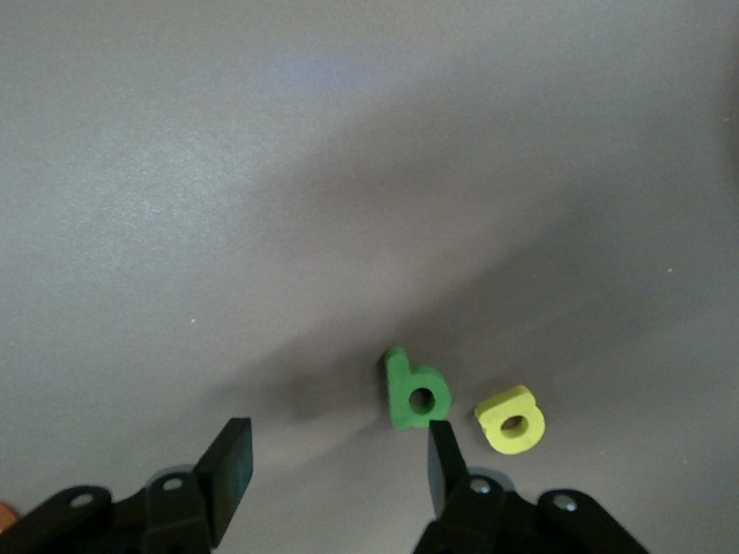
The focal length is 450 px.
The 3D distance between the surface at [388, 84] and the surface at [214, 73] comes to 0.06 metres.
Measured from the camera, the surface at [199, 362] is 0.18 metres away.
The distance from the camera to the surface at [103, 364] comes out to 0.18 metres.
